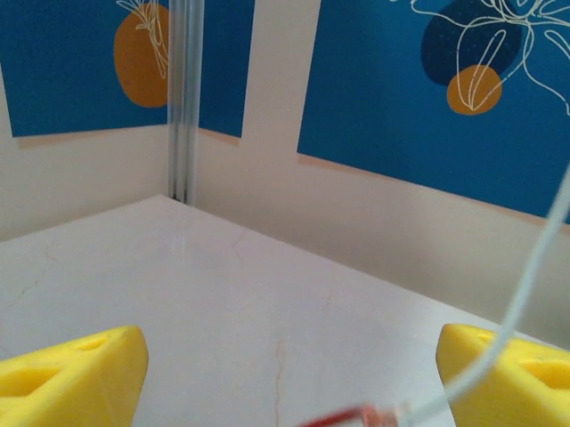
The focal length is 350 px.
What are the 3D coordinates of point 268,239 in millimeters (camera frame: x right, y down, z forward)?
(-27, 42, 549)

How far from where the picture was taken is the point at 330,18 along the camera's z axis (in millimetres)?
493

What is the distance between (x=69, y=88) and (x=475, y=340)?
55.3 cm

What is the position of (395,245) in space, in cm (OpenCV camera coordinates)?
(16.7, 5.0, 53.1)

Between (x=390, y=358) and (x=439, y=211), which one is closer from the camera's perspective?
(x=390, y=358)

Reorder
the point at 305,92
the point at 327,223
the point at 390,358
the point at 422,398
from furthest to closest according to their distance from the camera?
the point at 327,223, the point at 305,92, the point at 390,358, the point at 422,398

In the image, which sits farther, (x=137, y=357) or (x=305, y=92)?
(x=305, y=92)

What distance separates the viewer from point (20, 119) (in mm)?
430

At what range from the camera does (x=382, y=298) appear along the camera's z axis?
0.44 m

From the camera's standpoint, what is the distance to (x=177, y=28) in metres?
0.58

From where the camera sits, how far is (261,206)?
0.63 m

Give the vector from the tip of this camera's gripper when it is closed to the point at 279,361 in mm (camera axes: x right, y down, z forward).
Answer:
(-7, 103, 231)

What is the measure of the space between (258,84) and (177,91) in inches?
6.13

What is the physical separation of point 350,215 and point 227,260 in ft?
0.68

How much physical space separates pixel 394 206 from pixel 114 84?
0.46 metres

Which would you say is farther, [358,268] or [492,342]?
[358,268]

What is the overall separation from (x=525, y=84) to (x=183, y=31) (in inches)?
20.23

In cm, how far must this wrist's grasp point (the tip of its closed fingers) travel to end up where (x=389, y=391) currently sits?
26.4

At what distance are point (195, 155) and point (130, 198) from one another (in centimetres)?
14.3

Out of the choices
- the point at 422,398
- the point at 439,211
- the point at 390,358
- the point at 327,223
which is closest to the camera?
the point at 422,398

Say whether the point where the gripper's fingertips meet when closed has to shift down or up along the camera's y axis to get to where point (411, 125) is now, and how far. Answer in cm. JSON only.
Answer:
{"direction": "up", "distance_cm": 15.4}

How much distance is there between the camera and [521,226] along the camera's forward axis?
0.45m

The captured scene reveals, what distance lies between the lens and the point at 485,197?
0.46 meters

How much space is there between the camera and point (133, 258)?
447mm

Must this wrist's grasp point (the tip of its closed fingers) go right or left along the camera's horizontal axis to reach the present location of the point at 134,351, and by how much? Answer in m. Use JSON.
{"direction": "left", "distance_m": 0.040}

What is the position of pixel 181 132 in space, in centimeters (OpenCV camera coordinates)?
(-19.3, -14.8, 64.6)

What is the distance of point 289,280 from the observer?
451 millimetres
